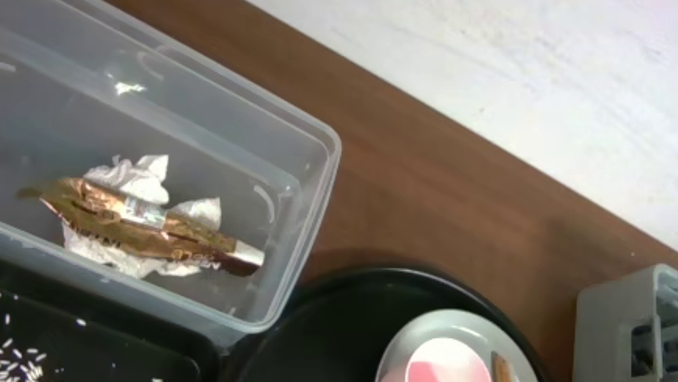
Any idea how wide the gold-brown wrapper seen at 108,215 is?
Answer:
4.1 centimetres
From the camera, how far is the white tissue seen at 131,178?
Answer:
38.0 centimetres
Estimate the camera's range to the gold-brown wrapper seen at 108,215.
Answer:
36.4 centimetres
